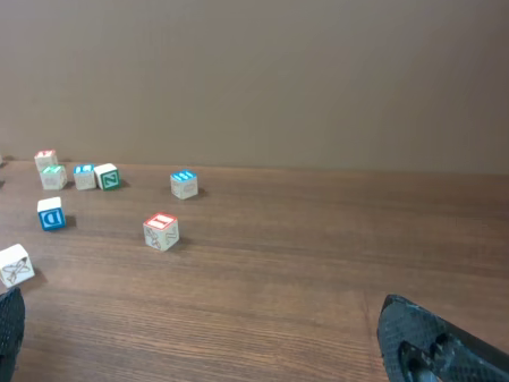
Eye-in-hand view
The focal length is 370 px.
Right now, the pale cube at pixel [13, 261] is 345 mm from the gripper tips.
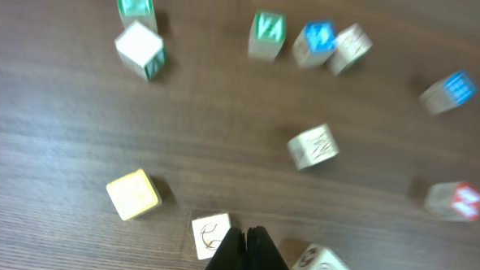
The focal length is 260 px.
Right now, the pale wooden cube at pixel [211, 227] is 121 mm from the gripper tips.
